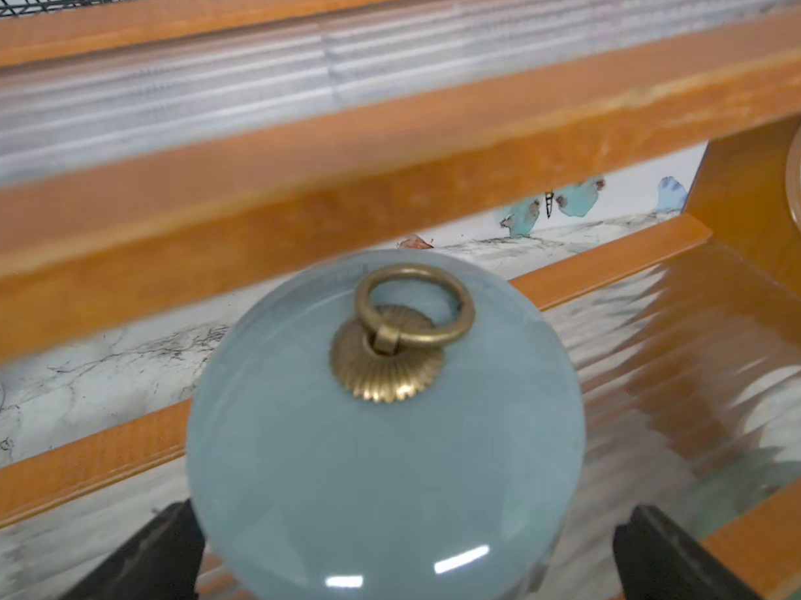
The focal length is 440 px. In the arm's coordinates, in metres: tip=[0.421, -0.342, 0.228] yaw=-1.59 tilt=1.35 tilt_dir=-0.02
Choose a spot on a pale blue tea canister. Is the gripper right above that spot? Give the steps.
Pale blue tea canister: pixel (388, 432)
Spot straight below the gripper: (406, 520)
Gap right in the image ≈ -0.003 m
Gap up in the image ≈ 0.001 m
Image right, in the arm's axes = (cos(yaw), sin(yaw)) = (cos(-1.59), sin(-1.59)) = (-0.019, -1.000)
Image up, in the arm's axes = (-sin(yaw), cos(yaw)) = (1.000, -0.019)
Move = gap right × image right + gap up × image up = -0.003 × (-0.019, -1.000) + 0.001 × (1.000, -0.019) = (0.001, 0.003) m
New position = tip + move = (0.421, -0.342) + (0.001, 0.003) = (0.422, -0.339) m
Length of the move = √(0.001² + 0.003²) = 0.003 m
Lined up (within 0.02 m)? 0.003 < 0.02, so yes
